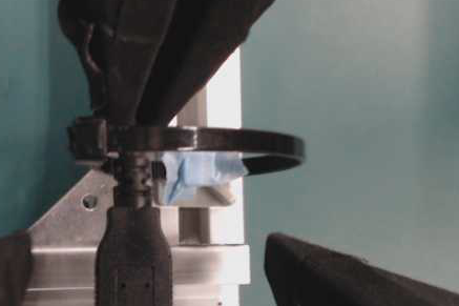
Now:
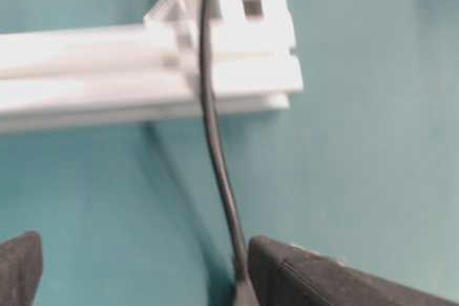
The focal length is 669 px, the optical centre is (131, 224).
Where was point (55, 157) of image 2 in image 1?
out of view
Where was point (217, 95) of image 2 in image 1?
out of view
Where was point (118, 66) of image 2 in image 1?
out of view
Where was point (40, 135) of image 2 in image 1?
out of view
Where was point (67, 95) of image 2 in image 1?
out of view
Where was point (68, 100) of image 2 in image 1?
out of view
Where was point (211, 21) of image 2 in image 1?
hidden
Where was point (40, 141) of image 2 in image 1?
out of view
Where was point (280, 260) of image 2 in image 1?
on the gripper
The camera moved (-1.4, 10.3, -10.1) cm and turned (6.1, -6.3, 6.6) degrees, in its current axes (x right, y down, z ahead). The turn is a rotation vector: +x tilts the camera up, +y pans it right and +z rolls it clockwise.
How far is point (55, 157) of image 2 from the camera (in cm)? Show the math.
Same point in image 1: out of view, so can't triangulate
Estimated depth: about 28.5 cm
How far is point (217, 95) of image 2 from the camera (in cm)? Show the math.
Same point in image 1: out of view, so can't triangulate
Estimated depth: about 27.0 cm
